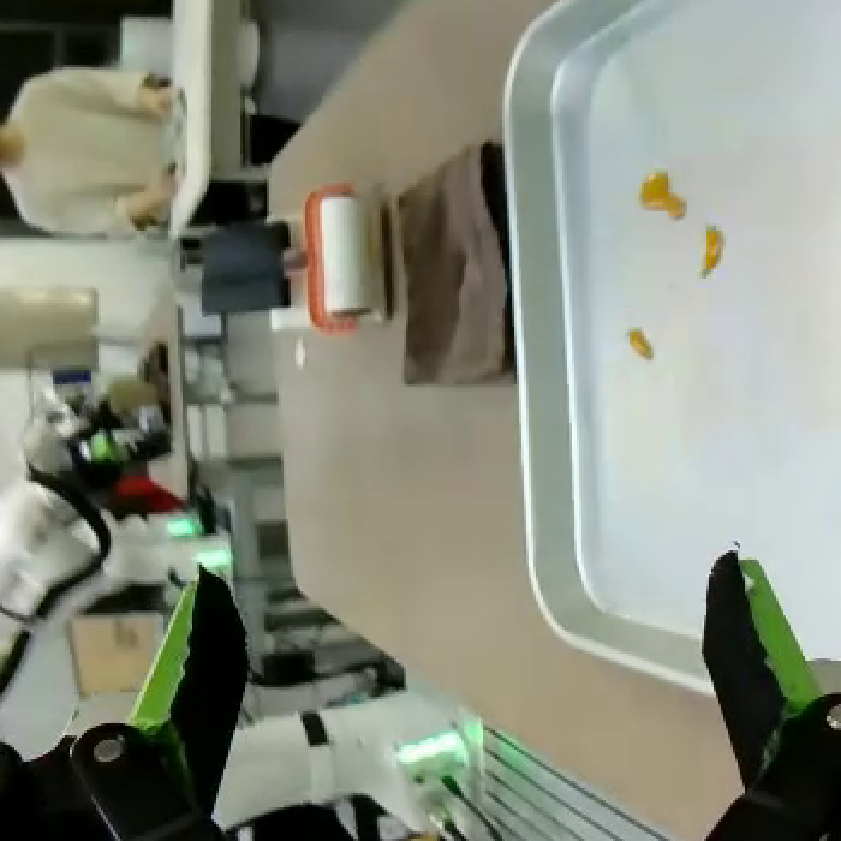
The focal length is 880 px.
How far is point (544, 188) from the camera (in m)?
0.52
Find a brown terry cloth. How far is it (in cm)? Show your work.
Pixel: (455, 210)
Edges: (451, 160), (459, 384)
Span in the image = √((459 - 451)² + (384 - 160)²) = 224 px
True span ≈ 16.3 cm
Distance from the camera = focal length · true span / span in the image = 880 · 16.3 / 224 = 64.0 cm
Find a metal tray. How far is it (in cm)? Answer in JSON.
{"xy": [743, 56], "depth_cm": 37.3}
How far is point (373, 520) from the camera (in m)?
0.87
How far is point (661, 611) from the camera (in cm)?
43.8
